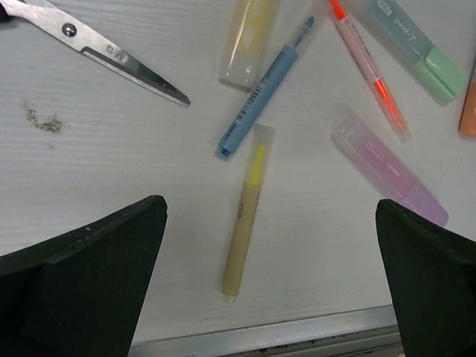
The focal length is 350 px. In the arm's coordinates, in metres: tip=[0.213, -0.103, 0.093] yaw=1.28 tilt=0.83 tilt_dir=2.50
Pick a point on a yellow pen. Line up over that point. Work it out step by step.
Yellow pen: at (242, 226)
Where the gripper would land: (229, 177)
Gap right in the picture ~ 0.009 m
Gap up in the picture ~ -0.033 m
Picture right, in the arm's axes = (cos(yaw), sin(yaw)) = (cos(1.28), sin(1.28)) = (0.287, 0.958)
Picture up, in the arm's axes = (-sin(yaw), cos(yaw)) = (-0.958, 0.287)
Move = gap right * picture right + gap up * picture up = 0.009 * (0.287, 0.958) + (-0.033) * (-0.958, 0.287) = (0.034, -0.001) m
New position = tip + move = (0.213, -0.103) + (0.034, -0.001) = (0.247, -0.104) m
Distance to move = sqrt(0.034**2 + (-0.001)**2) = 0.034 m
Lined up before the move (within 0.02 m)? 0.034 >= 0.02, so no
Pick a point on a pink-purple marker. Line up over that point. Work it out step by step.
Pink-purple marker: at (389, 168)
Where the gripper would land: (229, 177)
Gap right in the picture ~ 0.111 m
Gap up in the picture ~ 0.004 m
Picture right, in the arm's axes = (cos(yaw), sin(yaw)) = (cos(1.28), sin(1.28)) = (0.287, 0.958)
Picture up, in the arm's axes = (-sin(yaw), cos(yaw)) = (-0.958, 0.287)
Move = gap right * picture right + gap up * picture up = 0.111 * (0.287, 0.958) + 0.004 * (-0.958, 0.287) = (0.028, 0.107) m
New position = tip + move = (0.213, -0.103) + (0.028, 0.107) = (0.241, 0.004) m
Distance to move = sqrt(0.028**2 + 0.107**2) = 0.111 m
Lined up before the move (within 0.02 m)? 0.111 >= 0.02, so no
